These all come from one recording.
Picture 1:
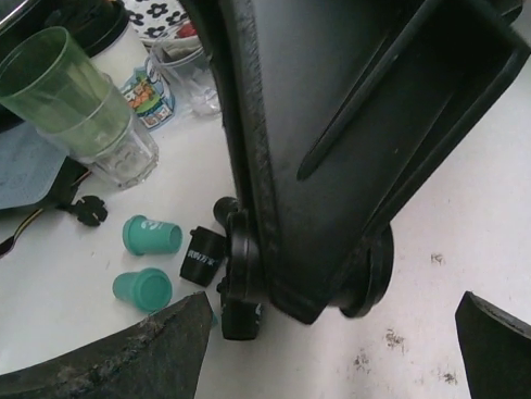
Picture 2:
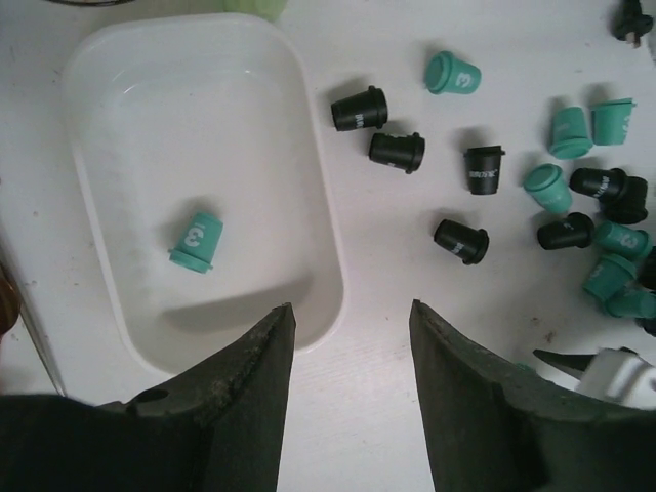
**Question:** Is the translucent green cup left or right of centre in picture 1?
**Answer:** left

